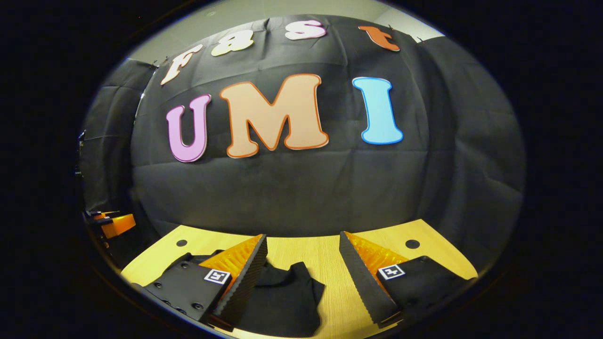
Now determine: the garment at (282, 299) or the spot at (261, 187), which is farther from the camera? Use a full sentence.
Measured from the camera, the farther of the garment at (282, 299) and the spot at (261, 187) is the spot at (261, 187).

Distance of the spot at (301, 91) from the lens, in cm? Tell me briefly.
The spot at (301, 91) is at a depth of 42.4 centimetres.

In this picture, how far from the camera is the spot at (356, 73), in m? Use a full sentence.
The spot at (356, 73) appears at a camera distance of 0.385 metres.

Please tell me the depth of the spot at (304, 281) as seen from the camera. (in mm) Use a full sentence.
The camera sees the spot at (304, 281) at a depth of 317 millimetres.

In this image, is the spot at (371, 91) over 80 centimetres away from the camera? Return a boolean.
false

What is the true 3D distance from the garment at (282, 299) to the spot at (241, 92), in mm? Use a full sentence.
Measured point to point, the garment at (282, 299) and the spot at (241, 92) are 705 millimetres apart.

